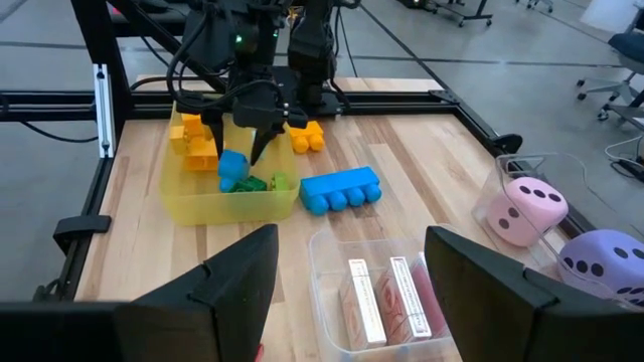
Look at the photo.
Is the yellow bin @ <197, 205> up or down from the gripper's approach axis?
down
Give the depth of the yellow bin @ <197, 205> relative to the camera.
42.5 cm
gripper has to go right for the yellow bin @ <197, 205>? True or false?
false
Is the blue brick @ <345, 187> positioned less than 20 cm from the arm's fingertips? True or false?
false
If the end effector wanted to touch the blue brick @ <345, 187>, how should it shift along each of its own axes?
2.6 cm right, 13.3 cm down and 38.5 cm forward
